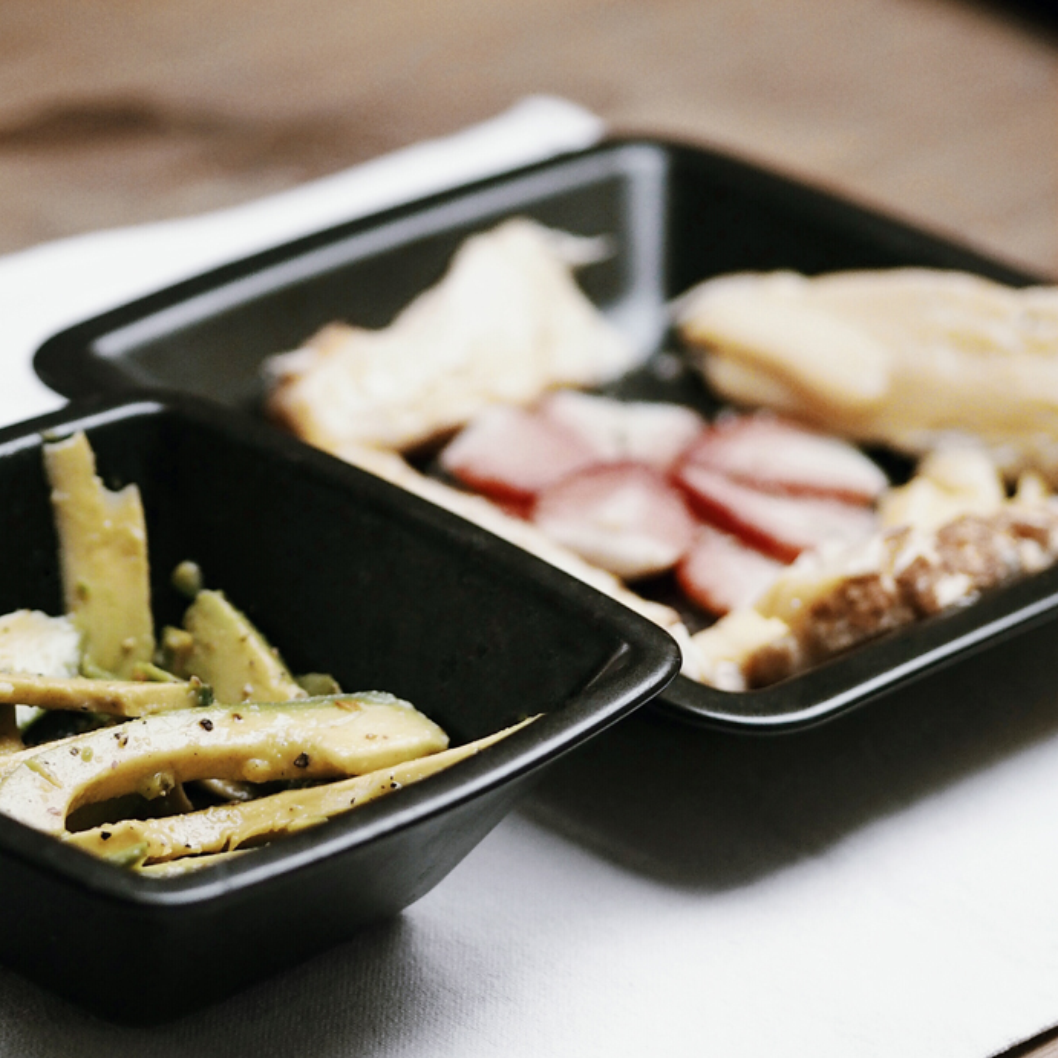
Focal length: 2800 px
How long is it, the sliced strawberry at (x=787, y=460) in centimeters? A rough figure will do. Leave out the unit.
4

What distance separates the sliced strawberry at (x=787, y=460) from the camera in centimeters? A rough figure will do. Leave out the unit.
51

